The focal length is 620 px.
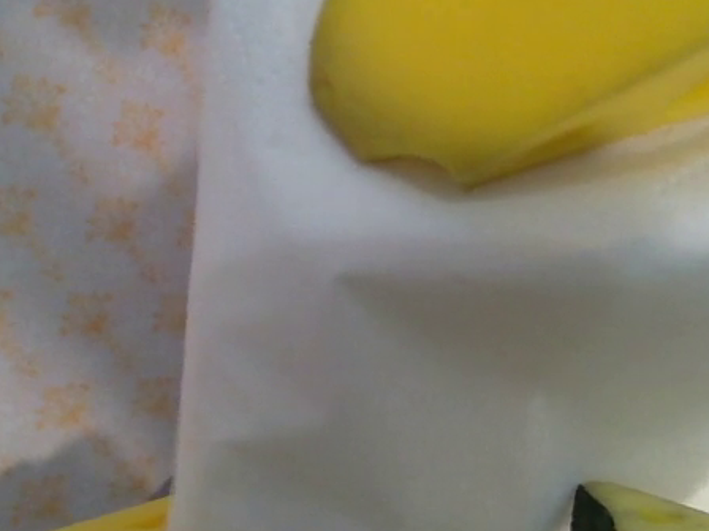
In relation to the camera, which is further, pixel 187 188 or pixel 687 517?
pixel 187 188

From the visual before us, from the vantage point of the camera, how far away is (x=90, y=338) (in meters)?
0.627

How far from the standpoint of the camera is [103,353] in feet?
2.098

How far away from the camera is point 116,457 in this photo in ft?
2.199

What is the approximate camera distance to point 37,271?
579 millimetres

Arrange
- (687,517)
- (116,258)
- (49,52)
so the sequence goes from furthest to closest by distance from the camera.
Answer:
1. (116,258)
2. (49,52)
3. (687,517)

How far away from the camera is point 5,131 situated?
1.765 feet

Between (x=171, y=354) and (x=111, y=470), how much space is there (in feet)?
0.446

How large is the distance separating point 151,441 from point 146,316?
0.477ft

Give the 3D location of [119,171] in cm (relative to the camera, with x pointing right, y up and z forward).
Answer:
(-22.5, 9.0, 61.3)

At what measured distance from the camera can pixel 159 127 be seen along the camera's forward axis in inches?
24.89

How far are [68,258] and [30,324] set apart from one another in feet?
0.227

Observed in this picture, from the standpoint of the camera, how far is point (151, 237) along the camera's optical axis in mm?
651

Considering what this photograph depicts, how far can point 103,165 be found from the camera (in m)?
0.601

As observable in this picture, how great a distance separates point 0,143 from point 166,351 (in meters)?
0.264

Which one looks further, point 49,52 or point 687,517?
point 49,52

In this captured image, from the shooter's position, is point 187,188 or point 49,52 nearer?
point 49,52

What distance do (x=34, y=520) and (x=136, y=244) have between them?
29.2 cm

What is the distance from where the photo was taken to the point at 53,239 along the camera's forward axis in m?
0.583

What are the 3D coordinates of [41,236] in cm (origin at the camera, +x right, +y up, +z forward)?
(-28.1, 2.6, 57.6)

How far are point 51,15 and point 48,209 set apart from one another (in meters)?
0.165

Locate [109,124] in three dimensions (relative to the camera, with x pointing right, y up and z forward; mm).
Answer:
(-227, 132, 598)

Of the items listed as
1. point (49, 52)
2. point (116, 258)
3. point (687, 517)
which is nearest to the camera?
point (687, 517)
